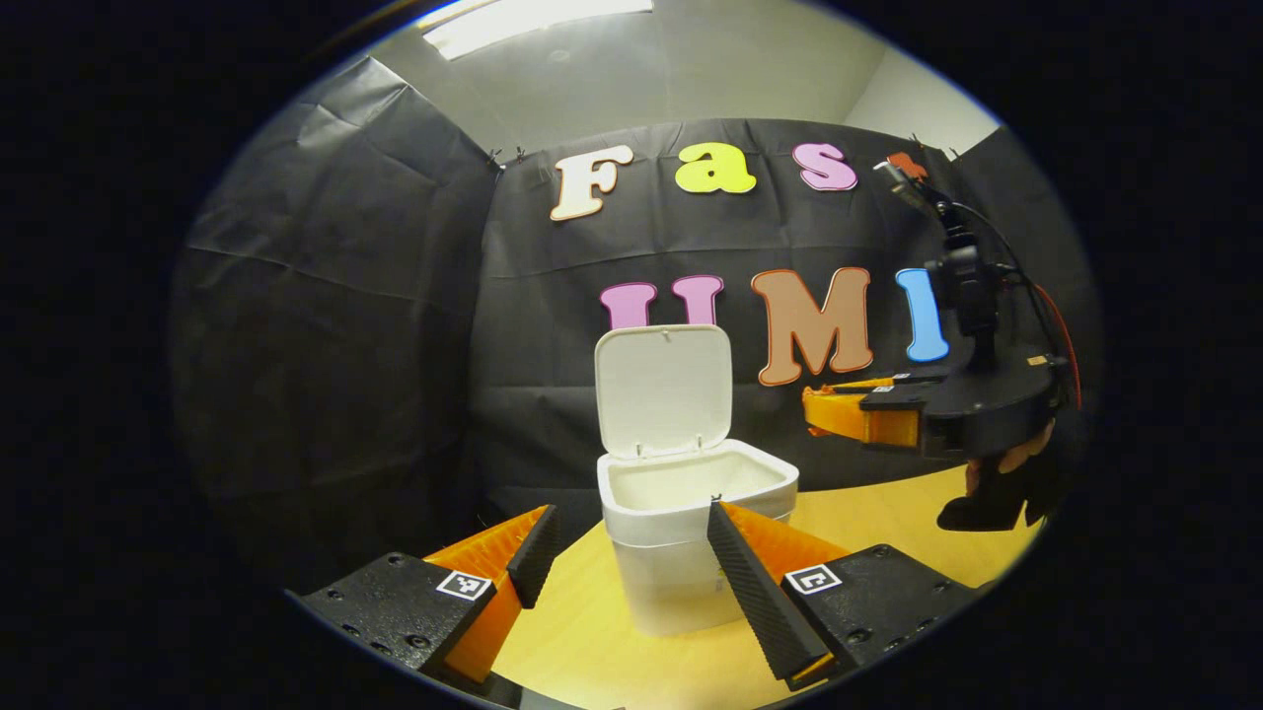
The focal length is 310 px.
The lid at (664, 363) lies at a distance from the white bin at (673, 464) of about 16.5 centimeters.
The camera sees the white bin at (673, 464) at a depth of 41.6 centimeters.
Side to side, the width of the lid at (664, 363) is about 19.0 centimeters.
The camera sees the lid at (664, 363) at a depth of 40.6 centimeters.
